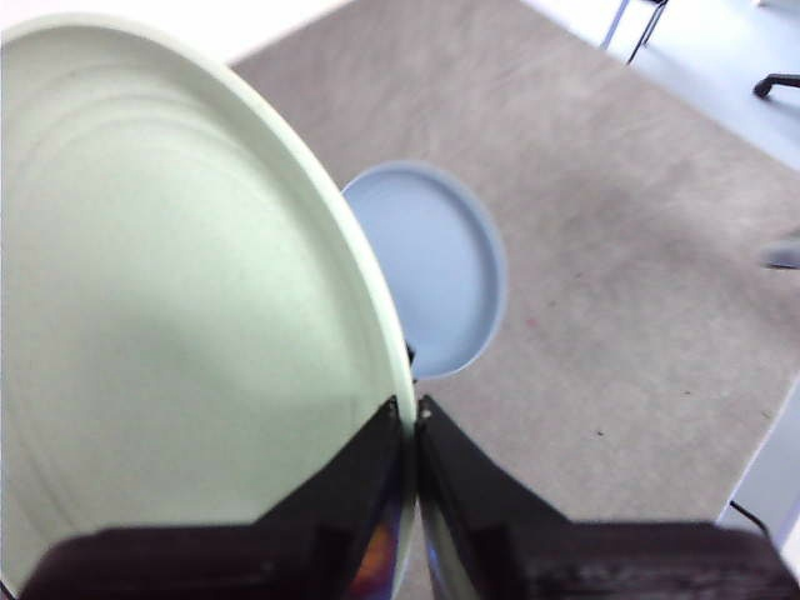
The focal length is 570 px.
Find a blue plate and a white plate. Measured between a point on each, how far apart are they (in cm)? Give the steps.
Blue plate: at (431, 234), depth ≈ 51.2 cm
White plate: at (204, 338), depth ≈ 15.8 cm
Gap in the image plane ≈ 10.5 cm
Depth gap = 51.2 - 15.8 = 35.4 cm
Total distance = sqrt(gap in the image plane^2 + depth gap^2) = sqrt(10.5^2 + 35.4^2) = 36.9 cm
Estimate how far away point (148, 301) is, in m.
0.161
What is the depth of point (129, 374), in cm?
17.0
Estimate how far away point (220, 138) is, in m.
0.139
